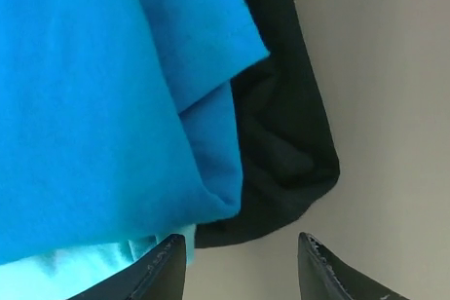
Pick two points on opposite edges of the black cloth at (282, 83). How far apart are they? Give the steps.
Actual size ≈ 11.8 cm
Edges: (263, 235), (293, 0)
Size in the image = √((293 - 263)² + (235 - 0)²) = 237 px
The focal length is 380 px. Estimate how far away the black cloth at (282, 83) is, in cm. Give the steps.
Depth = focal length · actual size / size in the image = 380 · 11.8 / 237 = 18.9 cm
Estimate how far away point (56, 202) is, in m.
0.147
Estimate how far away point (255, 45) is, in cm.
14.1
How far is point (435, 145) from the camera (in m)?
0.194
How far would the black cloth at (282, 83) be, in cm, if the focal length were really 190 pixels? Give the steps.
Depth = focal length · actual size / size in the image = 190 · 11.8 / 237 = 9.5 cm
